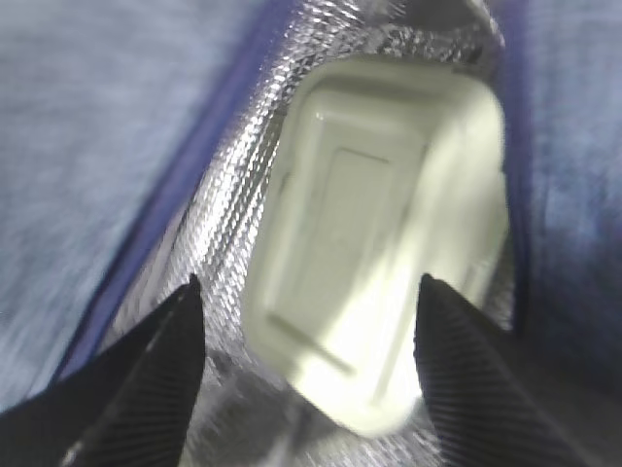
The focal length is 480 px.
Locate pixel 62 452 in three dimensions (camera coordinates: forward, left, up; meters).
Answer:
(0.058, 0.030, -0.028)

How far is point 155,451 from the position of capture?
0.087m

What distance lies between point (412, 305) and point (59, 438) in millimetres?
134

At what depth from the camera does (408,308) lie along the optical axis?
17.6 cm

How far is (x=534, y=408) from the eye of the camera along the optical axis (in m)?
0.069

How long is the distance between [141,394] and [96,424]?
0.015m

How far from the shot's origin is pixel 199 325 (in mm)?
114

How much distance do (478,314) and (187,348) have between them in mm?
63

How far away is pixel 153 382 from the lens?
0.085 meters

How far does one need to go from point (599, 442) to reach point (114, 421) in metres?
0.064

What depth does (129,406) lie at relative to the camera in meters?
0.074

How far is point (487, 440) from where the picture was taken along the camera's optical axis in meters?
0.079

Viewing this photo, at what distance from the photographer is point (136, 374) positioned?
0.079 metres

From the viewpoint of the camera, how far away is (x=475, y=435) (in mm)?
84

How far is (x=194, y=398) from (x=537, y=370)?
0.074m

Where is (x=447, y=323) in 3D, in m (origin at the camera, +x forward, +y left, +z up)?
(0.098, -0.027, -0.022)

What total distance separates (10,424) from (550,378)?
8.0 centimetres

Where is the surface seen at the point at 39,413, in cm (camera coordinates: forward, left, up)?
(6.8, 3.9, -2.8)
